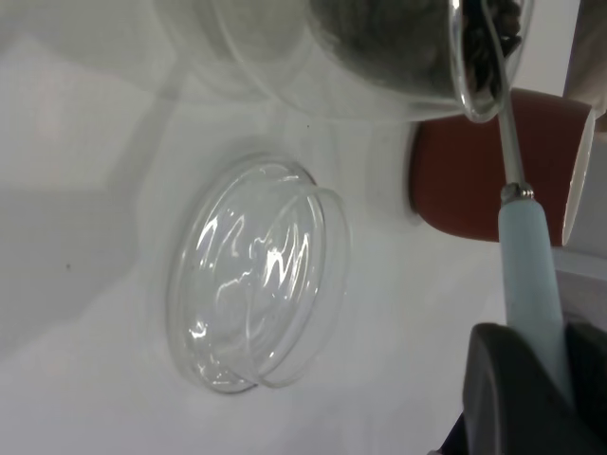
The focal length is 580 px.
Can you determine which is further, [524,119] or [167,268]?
[524,119]

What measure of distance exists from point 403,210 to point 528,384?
0.846ft

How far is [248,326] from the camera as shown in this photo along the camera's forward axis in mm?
218

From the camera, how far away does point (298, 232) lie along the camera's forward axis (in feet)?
0.802

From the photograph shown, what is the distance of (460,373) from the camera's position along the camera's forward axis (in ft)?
2.011

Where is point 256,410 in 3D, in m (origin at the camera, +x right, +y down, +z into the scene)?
(-0.023, 0.076, 0.251)

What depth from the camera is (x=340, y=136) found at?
0.859 feet

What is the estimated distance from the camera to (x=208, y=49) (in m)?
0.175

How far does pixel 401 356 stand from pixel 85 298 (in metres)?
0.297

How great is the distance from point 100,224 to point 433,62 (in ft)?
0.312

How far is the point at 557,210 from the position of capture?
301 mm

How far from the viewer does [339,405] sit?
13.09 inches

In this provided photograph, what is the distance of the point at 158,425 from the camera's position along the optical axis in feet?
0.640

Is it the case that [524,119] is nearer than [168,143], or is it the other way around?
[168,143]

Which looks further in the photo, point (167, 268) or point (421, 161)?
point (421, 161)

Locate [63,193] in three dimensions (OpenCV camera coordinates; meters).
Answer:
(-0.060, -0.010, 0.144)

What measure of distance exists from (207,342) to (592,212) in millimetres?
1548

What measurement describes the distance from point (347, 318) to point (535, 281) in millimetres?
187

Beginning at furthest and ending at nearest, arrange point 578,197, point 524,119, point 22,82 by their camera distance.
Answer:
point 578,197 → point 524,119 → point 22,82

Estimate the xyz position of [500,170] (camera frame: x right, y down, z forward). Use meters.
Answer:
(0.101, -0.034, 0.309)

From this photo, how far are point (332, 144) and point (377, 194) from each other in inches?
2.52

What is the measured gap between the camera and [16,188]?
13.3cm

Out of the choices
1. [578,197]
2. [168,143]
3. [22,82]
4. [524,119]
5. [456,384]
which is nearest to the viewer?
[22,82]
